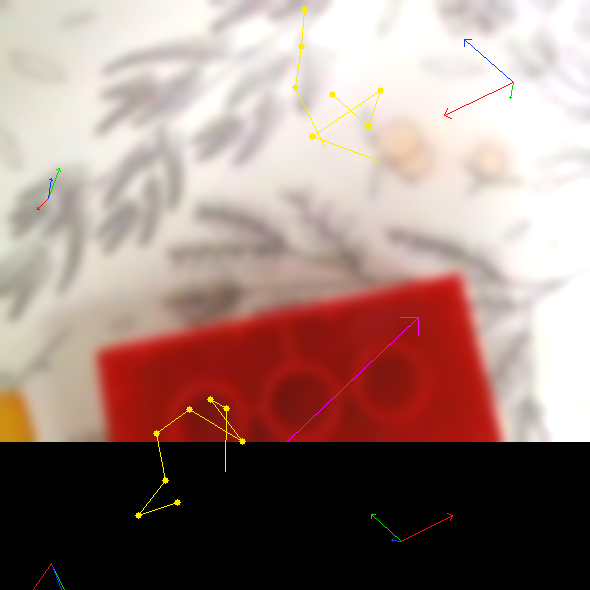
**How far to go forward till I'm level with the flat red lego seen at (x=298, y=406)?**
1.5 cm.

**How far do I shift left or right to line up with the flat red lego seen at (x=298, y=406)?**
Left by 0.4 cm.

